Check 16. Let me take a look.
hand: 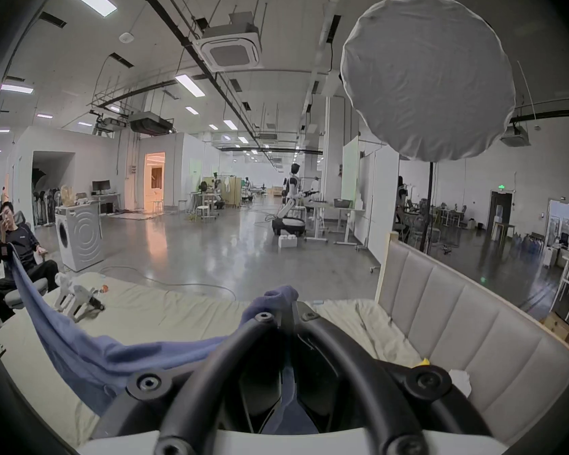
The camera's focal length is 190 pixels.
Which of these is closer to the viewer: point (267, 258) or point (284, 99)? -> Comparing point (267, 258) and point (284, 99), the smaller distance from the camera belongs to point (267, 258).
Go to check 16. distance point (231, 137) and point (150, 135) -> Point (231, 137) and point (150, 135) are 337 centimeters apart.
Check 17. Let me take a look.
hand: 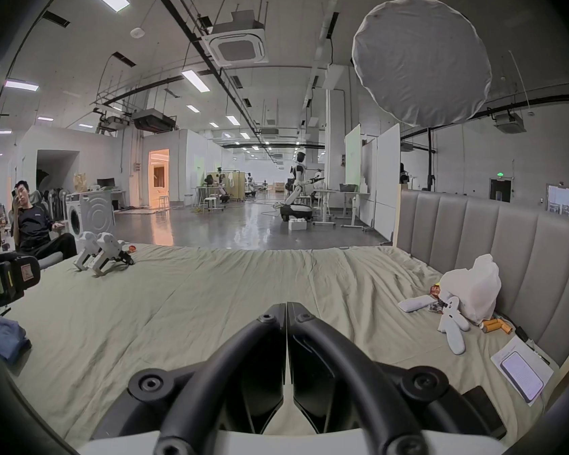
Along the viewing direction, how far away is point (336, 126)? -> The distance from the camera to point (336, 126) is 534 centimeters.
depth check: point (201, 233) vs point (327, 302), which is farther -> From the camera's viewpoint, the farther of point (201, 233) and point (327, 302) is point (201, 233).
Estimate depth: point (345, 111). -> The depth at point (345, 111) is 521 centimeters.
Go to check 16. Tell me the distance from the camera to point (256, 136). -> From the lens, point (256, 136) is about 697 centimeters away.
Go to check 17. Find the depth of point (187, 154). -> Measured from the camera, point (187, 154) is 613 centimeters away.
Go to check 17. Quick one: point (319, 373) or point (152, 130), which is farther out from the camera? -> Comparing point (319, 373) and point (152, 130), the more distant object is point (152, 130).
